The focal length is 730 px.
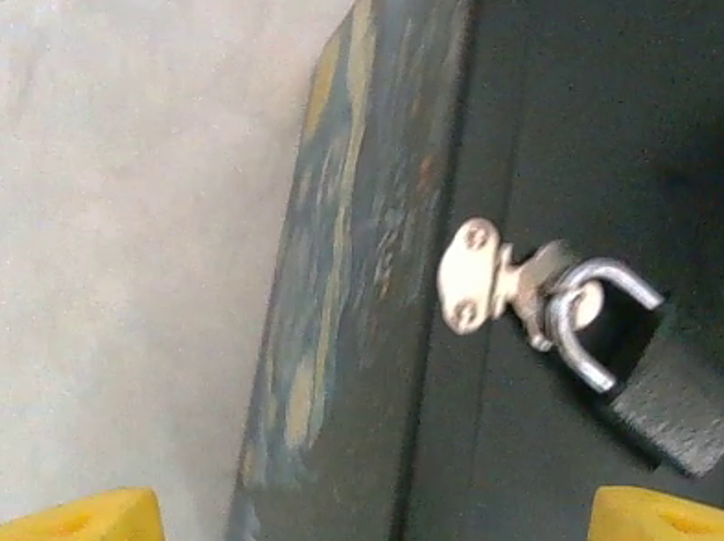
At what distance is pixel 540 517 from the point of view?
0.511ft

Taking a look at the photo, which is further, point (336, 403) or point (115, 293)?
point (115, 293)

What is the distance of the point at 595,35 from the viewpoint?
17.3 cm

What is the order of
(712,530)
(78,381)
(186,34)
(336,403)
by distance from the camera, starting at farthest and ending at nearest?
1. (186,34)
2. (78,381)
3. (336,403)
4. (712,530)

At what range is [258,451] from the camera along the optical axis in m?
0.275

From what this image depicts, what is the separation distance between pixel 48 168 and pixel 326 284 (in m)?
0.147

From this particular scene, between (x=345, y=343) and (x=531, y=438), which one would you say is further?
(x=345, y=343)

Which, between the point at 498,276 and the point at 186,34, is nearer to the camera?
the point at 498,276

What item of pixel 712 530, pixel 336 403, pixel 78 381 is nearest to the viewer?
pixel 712 530

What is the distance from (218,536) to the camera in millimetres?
305

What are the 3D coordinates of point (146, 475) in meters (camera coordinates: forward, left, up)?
(0.299, 0.088, -0.084)

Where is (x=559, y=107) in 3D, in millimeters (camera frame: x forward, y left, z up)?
(167, -46, 38)

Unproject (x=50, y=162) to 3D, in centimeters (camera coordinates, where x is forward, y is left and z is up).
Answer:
(30.2, 13.0, 4.5)

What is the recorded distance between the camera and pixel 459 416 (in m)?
0.151

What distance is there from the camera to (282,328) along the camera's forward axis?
0.280m

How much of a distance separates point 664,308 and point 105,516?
0.414 feet

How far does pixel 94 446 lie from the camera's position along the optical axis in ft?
0.967

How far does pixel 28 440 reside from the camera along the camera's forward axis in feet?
0.945

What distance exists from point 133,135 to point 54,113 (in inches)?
1.30

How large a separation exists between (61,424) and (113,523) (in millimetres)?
236

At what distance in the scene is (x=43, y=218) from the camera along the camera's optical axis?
0.981 feet

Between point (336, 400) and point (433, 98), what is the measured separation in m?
0.083

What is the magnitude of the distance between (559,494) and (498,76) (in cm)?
9.4
